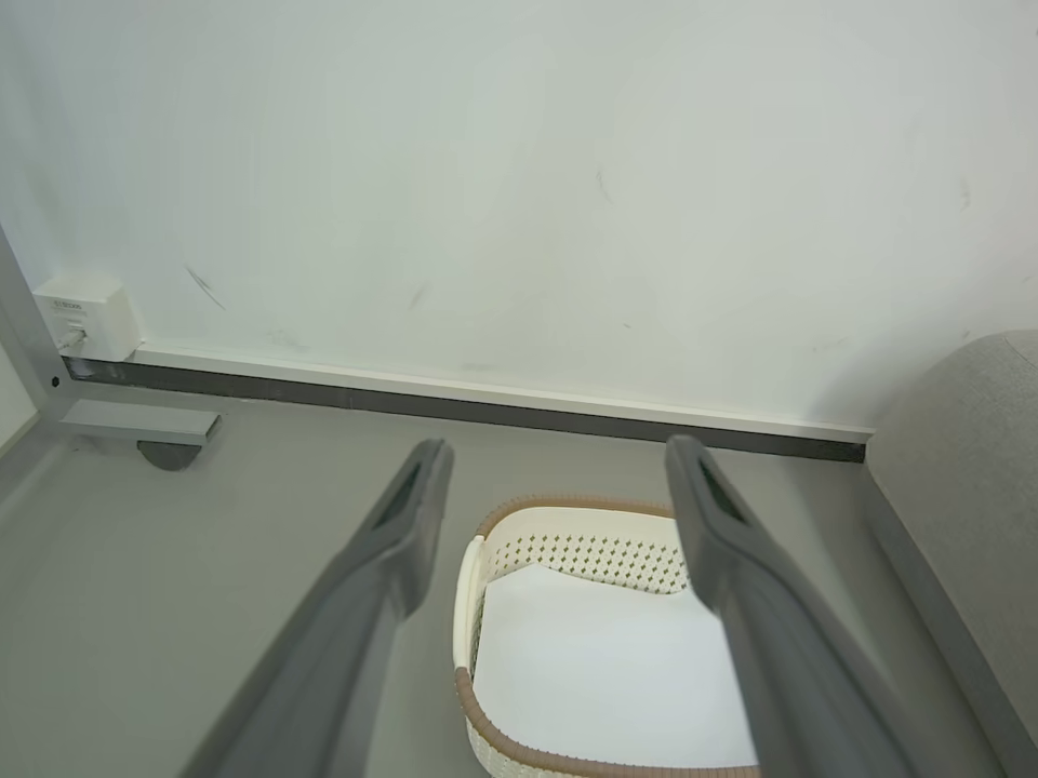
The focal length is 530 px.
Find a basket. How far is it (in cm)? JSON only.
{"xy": [604, 541], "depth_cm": 54.9}
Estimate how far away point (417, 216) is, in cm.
61.4
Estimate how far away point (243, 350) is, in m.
0.72
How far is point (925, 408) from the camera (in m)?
0.62
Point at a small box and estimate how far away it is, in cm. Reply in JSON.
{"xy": [81, 298], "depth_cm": 62.0}
